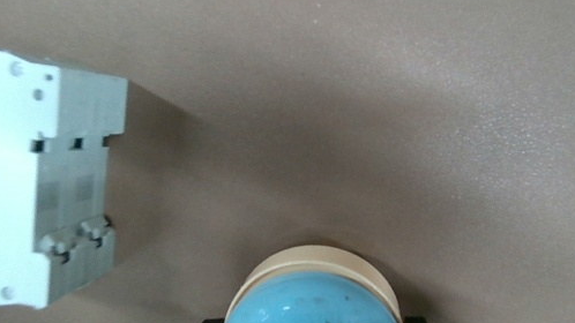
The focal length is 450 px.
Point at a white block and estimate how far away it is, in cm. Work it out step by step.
Pixel: (44, 117)
Opposite edges: (49, 64), (49, 302)
Size in pixels = 302 - 64 = 238 px
Physical size ≈ 7.3 cm
Distance = focal length * physical size / size in pixels = 450 * 7.3 / 238 = 13.8 cm
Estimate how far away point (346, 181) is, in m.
0.159
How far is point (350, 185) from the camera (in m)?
0.159
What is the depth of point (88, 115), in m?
0.144
